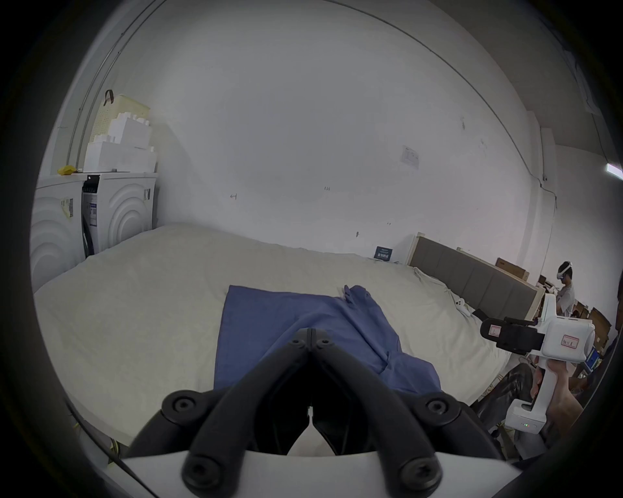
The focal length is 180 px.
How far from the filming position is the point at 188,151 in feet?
3.335

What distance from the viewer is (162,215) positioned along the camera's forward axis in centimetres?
110.3

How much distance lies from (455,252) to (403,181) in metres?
0.743

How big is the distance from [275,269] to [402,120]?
161.3 cm

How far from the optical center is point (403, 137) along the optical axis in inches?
50.63

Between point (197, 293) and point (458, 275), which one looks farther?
point (458, 275)

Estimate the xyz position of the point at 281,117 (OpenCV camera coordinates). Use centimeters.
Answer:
(-21.5, -94.0, 108.6)

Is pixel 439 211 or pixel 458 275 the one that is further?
pixel 439 211

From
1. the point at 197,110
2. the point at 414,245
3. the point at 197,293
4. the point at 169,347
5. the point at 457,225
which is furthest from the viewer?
the point at 457,225

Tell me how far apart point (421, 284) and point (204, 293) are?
1230 millimetres

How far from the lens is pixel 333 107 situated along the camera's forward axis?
1.121 metres

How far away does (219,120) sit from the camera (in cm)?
99.8

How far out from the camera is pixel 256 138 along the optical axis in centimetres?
110.3

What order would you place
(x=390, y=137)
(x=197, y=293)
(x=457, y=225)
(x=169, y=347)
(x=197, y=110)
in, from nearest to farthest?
(x=169, y=347) → (x=197, y=293) → (x=197, y=110) → (x=390, y=137) → (x=457, y=225)

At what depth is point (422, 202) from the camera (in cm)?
150.9

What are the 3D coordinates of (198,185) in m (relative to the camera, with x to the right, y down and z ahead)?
(-0.816, -0.459, 1.114)

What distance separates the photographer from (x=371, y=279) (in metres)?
1.004

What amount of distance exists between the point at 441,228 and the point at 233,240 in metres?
1.962

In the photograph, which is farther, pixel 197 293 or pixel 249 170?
pixel 249 170

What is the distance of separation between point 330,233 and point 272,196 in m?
0.525

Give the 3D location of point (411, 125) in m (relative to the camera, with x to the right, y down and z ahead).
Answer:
(0.906, -1.128, 1.260)

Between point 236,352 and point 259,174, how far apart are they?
3.761 feet

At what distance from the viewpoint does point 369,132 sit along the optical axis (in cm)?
123.1
